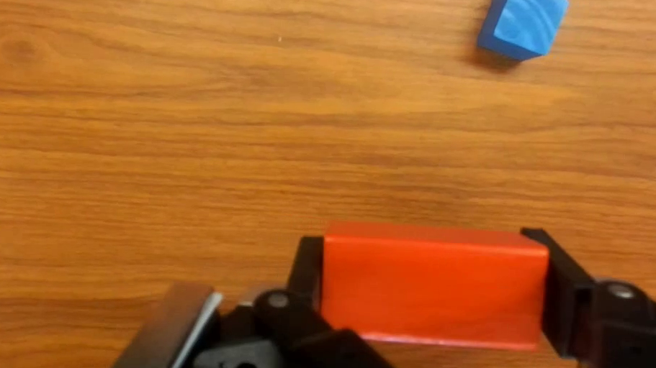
**Question:** Work out how far the spot at (11, 123) is from the camera's viewpoint. Tell me briefly.
**Answer:** About 12.1 inches from the camera.

**Question:** Estimate how far from the lens the spot at (389, 348) is. Answer in a sentence.
**Answer:** Its depth is about 12.8 inches.

**Question:** Looking at this photo, is the plain orange-red brick @ (433, 292) farther from the camera than the spot at (386, 167)? (yes/no)
**Answer:** no

**Question:** What's the distance from my viewpoint to the spot at (253, 318)? Tell me briefly.
**Answer:** Estimated at 4.7 inches.

**Question:** how far away is the spot at (137, 52) from the camera in this shot
Tell me briefly.
**Answer:** Looks like 12.0 inches.

**Question:** Guess how far the spot at (7, 362) is from the lens. Tell me briefly.
**Answer:** 12.9 inches from the camera.

